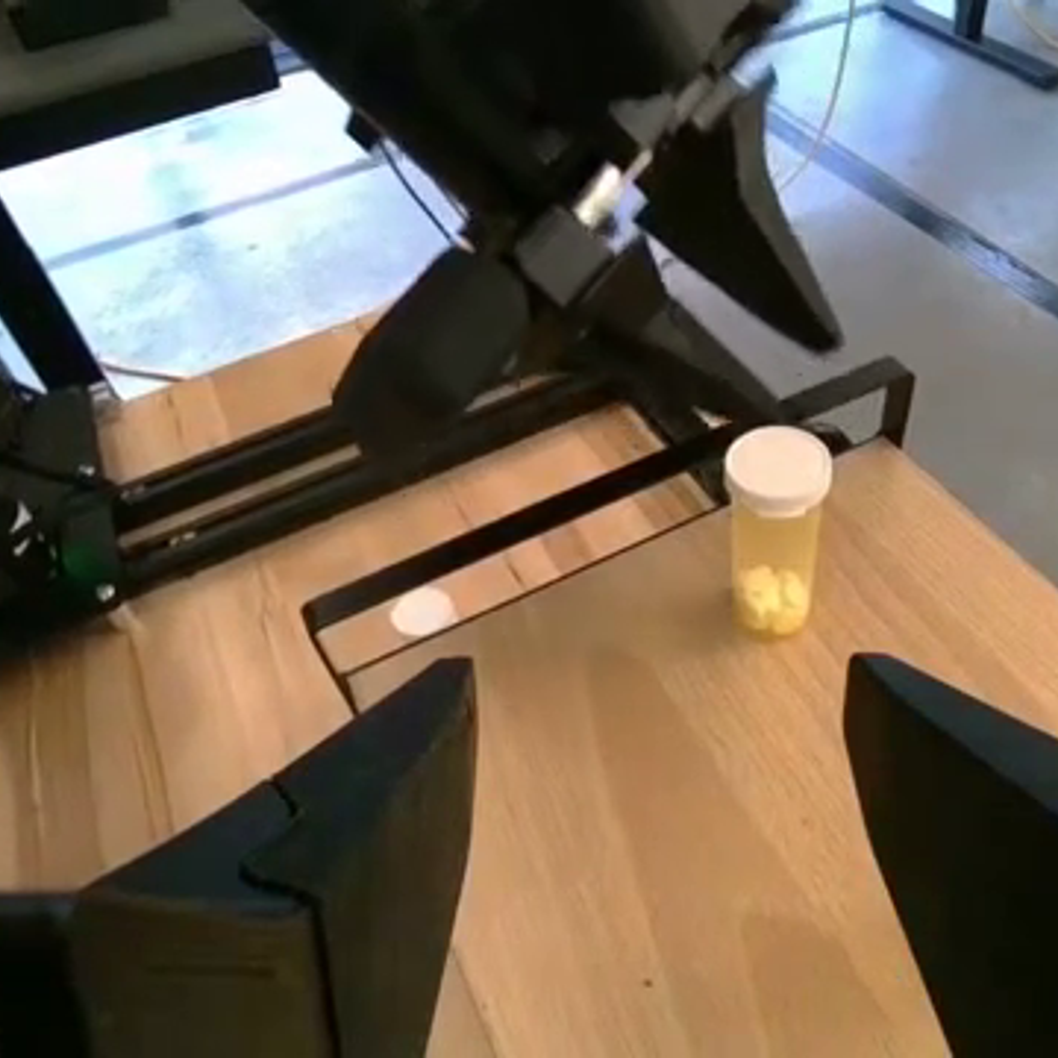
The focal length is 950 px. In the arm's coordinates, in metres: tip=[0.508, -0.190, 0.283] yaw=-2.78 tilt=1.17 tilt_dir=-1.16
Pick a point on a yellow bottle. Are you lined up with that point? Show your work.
Yellow bottle: at (771, 530)
Going straight down, the gripper lands: below the image
Gap right in the image ≈ 0.027 m
Gap up in the image ≈ 0.112 m
Image right, in the arm's axes = (cos(yaw), sin(yaw)) = (cos(-2.78), sin(-2.78)) = (-0.935, -0.354)
Image up, in the arm's axes = (-sin(yaw), cos(yaw)) = (0.354, -0.935)
Move = gap right × image right + gap up × image up = 0.027 × (-0.935, -0.354) + 0.112 × (0.354, -0.935) = (0.014, -0.114) m
Goal = tip + move = (0.508, -0.190) + (0.014, -0.114) = (0.522, -0.304) m
Distance to move = √(0.014² + (-0.114)²) = 0.115 m
Lined up (within 0.02 m)? 0.115 ≥ 0.02, so no
